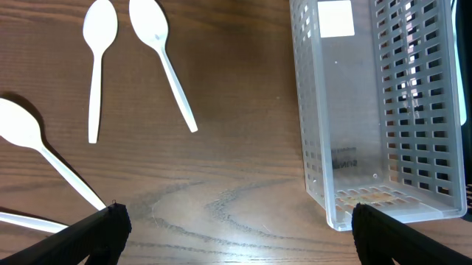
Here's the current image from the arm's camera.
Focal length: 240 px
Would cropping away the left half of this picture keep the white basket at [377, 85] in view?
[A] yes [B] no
A
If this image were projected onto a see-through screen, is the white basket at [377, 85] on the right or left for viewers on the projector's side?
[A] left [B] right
B
